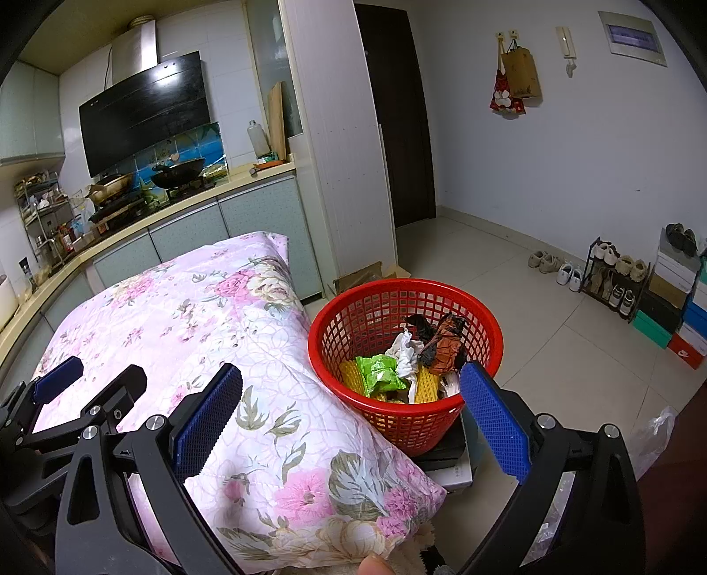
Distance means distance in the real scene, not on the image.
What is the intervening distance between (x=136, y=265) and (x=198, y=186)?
0.534 meters

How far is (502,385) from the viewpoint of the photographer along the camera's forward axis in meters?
0.869

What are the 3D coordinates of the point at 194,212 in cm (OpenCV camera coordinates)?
(-69.7, -34.8, 103.1)

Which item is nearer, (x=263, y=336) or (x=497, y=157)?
(x=263, y=336)

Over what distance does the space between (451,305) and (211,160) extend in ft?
5.489

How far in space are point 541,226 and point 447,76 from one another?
134.0 cm

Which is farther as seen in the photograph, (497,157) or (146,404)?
(497,157)

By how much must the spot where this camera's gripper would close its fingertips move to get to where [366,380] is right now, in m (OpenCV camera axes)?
(0.018, 0.074, 0.194)

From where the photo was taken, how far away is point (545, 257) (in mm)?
1383

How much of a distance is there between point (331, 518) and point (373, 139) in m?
1.154

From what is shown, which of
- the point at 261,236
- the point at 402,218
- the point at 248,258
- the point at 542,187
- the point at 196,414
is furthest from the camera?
the point at 402,218

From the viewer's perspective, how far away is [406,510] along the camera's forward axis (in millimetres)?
138

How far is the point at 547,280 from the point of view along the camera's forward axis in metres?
1.313

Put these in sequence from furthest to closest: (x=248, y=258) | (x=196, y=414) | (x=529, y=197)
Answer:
1. (x=529, y=197)
2. (x=248, y=258)
3. (x=196, y=414)

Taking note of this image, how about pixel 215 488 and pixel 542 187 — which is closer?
pixel 215 488

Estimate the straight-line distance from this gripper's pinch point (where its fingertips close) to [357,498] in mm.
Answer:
96

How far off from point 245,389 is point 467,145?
220.3 cm

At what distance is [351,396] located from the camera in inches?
8.26

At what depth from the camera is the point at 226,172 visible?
1.458 m

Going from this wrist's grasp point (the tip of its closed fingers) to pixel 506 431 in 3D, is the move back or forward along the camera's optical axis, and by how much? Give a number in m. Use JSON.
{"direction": "back", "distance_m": 0.064}

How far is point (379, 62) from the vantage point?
5.075ft

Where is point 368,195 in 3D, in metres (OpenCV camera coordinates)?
(0.073, -0.400, 1.093)

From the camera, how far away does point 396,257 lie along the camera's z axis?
4.293 feet

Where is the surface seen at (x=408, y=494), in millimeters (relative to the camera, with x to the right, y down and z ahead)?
(42, 147, 153)

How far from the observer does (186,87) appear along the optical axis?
101.2 cm

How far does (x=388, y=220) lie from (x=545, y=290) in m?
0.982

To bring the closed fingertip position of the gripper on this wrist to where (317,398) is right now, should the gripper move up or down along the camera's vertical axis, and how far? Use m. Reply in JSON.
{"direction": "down", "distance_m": 0.051}
